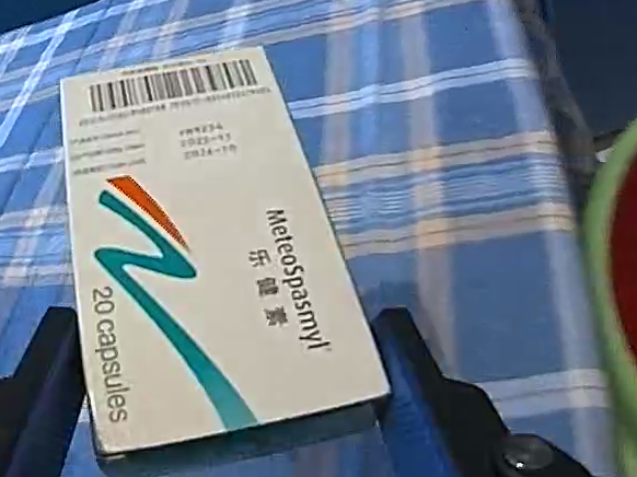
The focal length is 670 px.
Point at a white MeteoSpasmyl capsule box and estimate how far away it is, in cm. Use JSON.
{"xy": [224, 329], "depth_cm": 10.9}
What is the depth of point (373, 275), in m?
0.23
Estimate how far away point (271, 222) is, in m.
0.12
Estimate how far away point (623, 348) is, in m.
0.21
